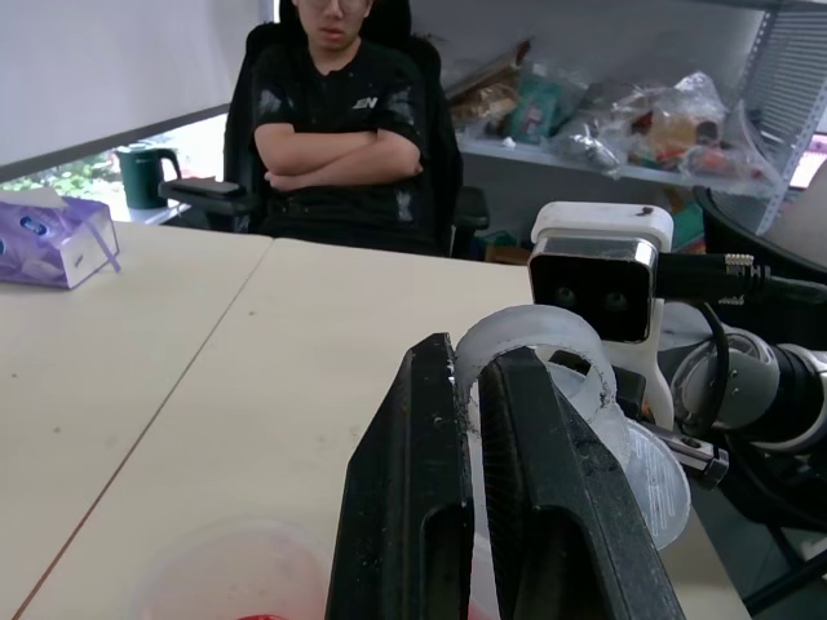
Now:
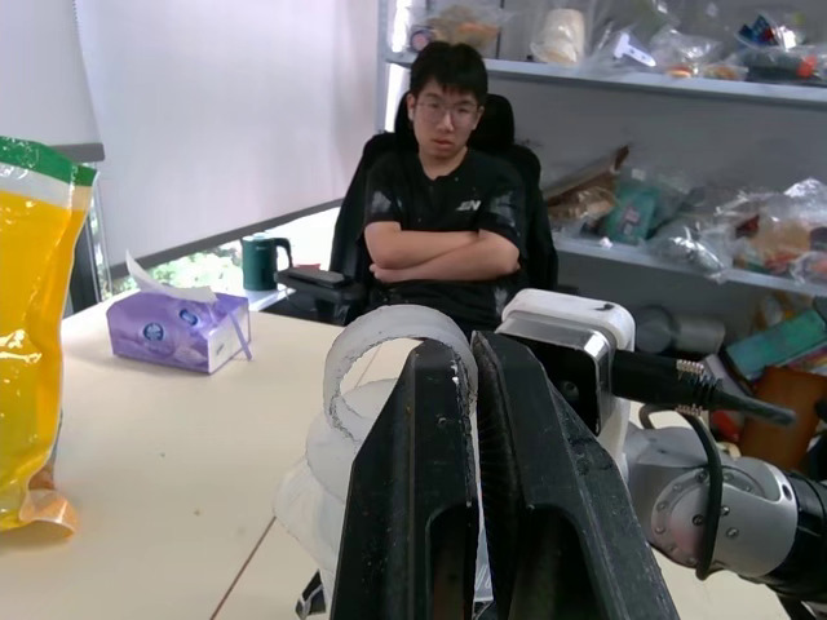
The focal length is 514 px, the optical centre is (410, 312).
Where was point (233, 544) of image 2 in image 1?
[99, 457]
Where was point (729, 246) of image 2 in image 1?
[625, 142]
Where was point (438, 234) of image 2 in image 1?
[334, 135]
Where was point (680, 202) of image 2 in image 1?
[580, 98]
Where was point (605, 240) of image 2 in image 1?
[509, 140]
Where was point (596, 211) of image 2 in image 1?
[499, 109]
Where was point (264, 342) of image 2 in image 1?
[135, 253]
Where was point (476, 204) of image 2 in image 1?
[372, 102]
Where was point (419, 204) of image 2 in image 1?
[312, 103]
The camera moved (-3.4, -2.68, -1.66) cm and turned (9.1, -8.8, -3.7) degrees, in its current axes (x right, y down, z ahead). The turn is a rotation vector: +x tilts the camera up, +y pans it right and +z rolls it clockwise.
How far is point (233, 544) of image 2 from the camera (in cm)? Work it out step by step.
Match in image 1: (99, 457)
Lens distortion: small
With the camera's turn undone = (99, 457) rotated by (-9.1, 8.8, 3.7) degrees = (174, 517)
Parallax in x = 174 − 233 = -59 px
Pixels from centre = 174 − 410 = -236 px
Depth = (focal length × move right − pixels from centre × move ahead) ÷ parallax = (514 × (-3.4) − (-236) × (-1.66)) ÷ (-59) = (-1747.6 − 391.76) ÷ (-59) = -2139.36 ÷ (-59) = 36.3 cm
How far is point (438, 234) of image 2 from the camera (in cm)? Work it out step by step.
Match in image 1: (334, 135)
Lens distortion: small
With the camera's turn undone = (334, 135) rotated by (-9.1, 8.8, 3.7) degrees = (423, 222)
Parallax in x = 423 − 438 = -15 px
Pixels from centre = 423 − 410 = 13 px
Depth = (focal length × move right − pixels from centre × move ahead) ÷ parallax = (514 × (-3.4) − 13 × (-1.66)) ÷ (-15) = (-1747.6 − (-21.58)) ÷ (-15) = -1726.02 ÷ (-15) = 115.1 cm
